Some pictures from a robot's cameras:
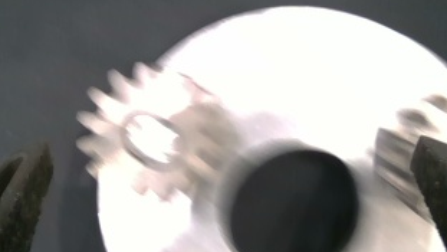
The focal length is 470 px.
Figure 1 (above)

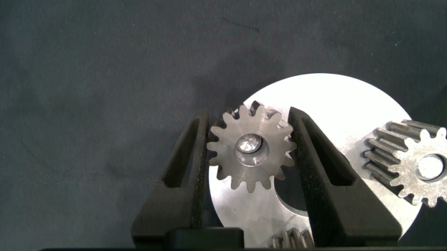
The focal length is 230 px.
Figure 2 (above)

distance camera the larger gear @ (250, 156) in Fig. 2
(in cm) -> Its depth is about 11.1 cm.
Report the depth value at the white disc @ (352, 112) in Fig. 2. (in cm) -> That's 13.9 cm.
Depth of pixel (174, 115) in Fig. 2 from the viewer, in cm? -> 16.3 cm.
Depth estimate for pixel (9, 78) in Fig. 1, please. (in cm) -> Close to 17.3 cm.
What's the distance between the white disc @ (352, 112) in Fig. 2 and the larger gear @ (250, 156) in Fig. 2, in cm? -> Close to 7.4 cm.
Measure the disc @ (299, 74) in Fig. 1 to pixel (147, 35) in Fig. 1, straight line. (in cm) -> Looks like 5.6 cm.
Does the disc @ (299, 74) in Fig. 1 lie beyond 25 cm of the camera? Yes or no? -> no
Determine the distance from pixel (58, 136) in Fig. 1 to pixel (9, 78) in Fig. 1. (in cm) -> About 2.8 cm, straight-line.
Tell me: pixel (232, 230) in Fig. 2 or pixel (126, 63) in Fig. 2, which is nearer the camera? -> It looks like pixel (232, 230) in Fig. 2 is nearer.
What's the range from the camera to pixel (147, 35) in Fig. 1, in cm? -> Approximately 16.9 cm.
